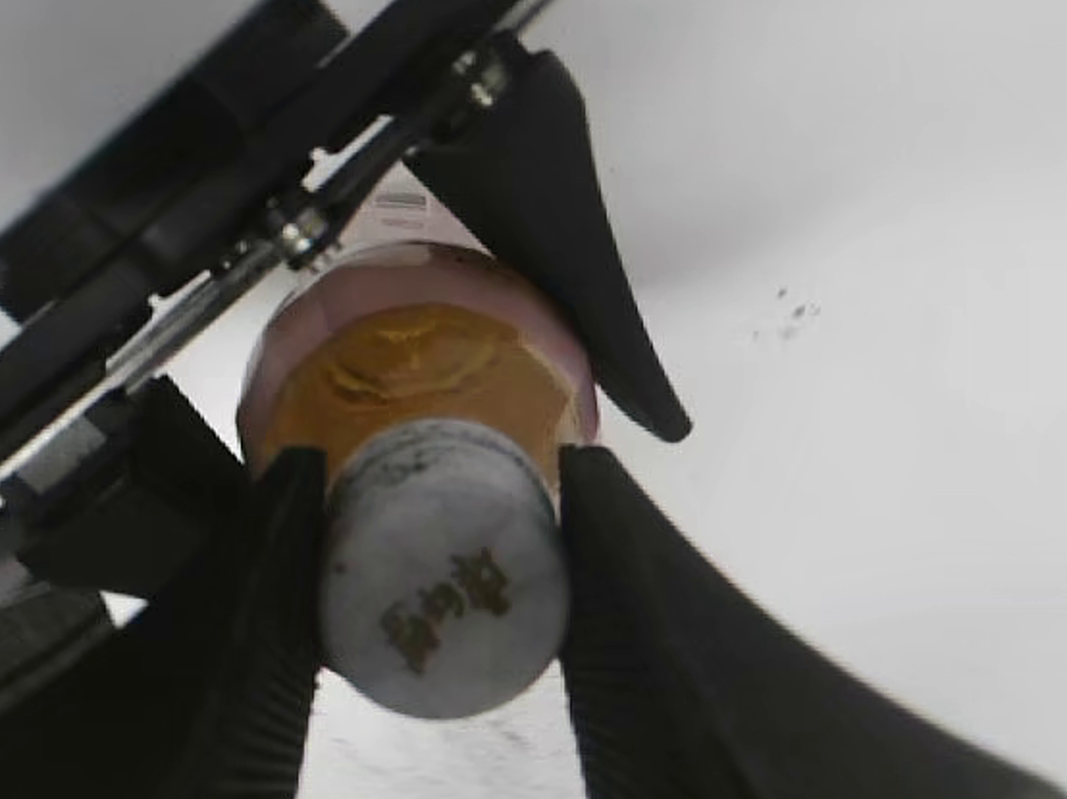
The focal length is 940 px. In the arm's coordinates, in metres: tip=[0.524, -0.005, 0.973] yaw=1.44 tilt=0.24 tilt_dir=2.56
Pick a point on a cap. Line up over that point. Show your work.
Cap: pixel (445, 570)
Spot straight below the gripper: (446, 524)
Error right in the image ~ -0.003 m
Error up in the image ~ 0.005 m, ignoring height (the point only appears below the landing spot because of the viewpoint)
Image right, in the arm's axes = (cos(yaw), sin(yaw)) = (cos(1.44), sin(1.44)) = (0.130, 0.991)
Image up, in the arm's axes = (-sin(yaw), cos(yaw)) = (-0.991, 0.130)
Move = error right * image right + error up * image up = -0.003 * (0.130, 0.991) + 0.005 * (-0.991, 0.130) = (-0.005, -0.002) m
Target = tip + move = (0.524, -0.005) + (-0.005, -0.002) = (0.519, -0.007) m
Distance to move = sqrt((-0.005)**2 + (-0.002)**2) = 0.005 m
Already lined up (within 0.02 m)? 0.005 < 0.02, so yes
